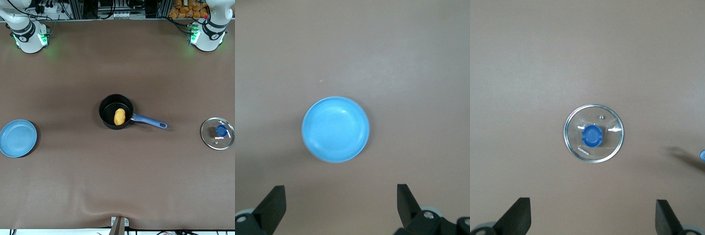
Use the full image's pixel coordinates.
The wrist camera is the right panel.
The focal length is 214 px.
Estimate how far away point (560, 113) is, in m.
0.623
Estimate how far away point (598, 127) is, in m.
0.574
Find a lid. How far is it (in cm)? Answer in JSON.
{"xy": [593, 133], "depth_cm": 56.9}
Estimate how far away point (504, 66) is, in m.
0.612
